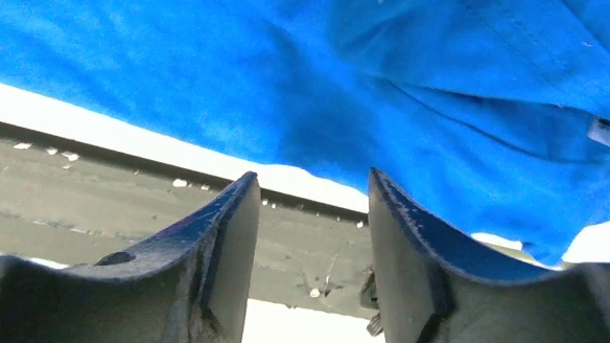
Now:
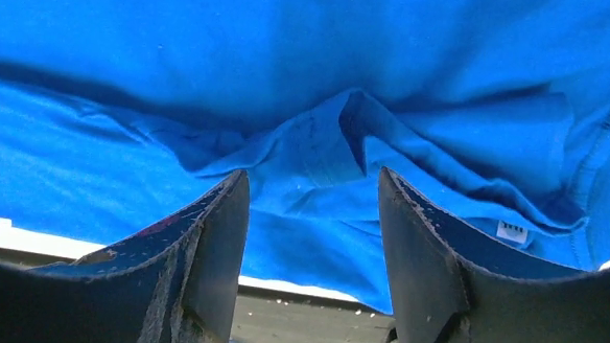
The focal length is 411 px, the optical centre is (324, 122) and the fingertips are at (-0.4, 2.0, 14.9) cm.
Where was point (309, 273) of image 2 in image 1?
[333, 161]
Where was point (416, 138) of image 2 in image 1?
out of view
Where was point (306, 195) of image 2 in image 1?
[379, 25]
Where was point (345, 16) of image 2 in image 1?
out of view
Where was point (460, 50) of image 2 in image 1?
out of view
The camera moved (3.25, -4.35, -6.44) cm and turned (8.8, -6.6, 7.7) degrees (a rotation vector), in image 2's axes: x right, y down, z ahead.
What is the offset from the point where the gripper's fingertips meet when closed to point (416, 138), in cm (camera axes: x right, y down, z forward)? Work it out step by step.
Match in image 1: out of view, so can't triangulate
Depth by eye ≈ 17.5 cm
Right of the camera = (x - centre x) × depth / focal length = (416 - 324) × 17.5 / 411 = 3.9 cm
Down from the camera = (y - centre y) × depth / focal length = (138 - 122) × 17.5 / 411 = 0.7 cm
From the fingertips = (right, down, depth) - fingertips = (3.9, 0.7, 17.5) - (-0.4, 2.0, 14.9) = (4.3, -1.3, 2.6) cm
Is that point where the fingertips would close? no
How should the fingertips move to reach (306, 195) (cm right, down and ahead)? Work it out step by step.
Match in image 1: (379, 25)
Lens distortion: small
Without the rotation = (379, 25) rotated by (-8.8, 6.6, -7.7) degrees = (417, 79)
Parallax in y = 79 - 195 = -116 px
Pixels from centre = 79 - 122 = -43 px
Depth = (focal length × move down - pixels from centre × move ahead) / parallax = (411 × (-4.35) - (-43) × (-6.44)) / (-116) = (-1787.85 - 276.92) / (-116) = -2064.77 / (-116) = 17.8 cm
Right of the camera = (x - centre x) × depth / focal length = (306 - 324) × 17.8 / 411 = -0.8 cm
Down from the camera = (y - centre y) × depth / focal length = (195 - 122) × 17.8 / 411 = 3.2 cm
From the fingertips = (right, down, depth) - fingertips = (-0.8, 3.2, 17.8) - (-0.4, 2.0, 14.9) = (-0.4, 1.2, 2.9) cm
Is that point where the fingertips would close? no
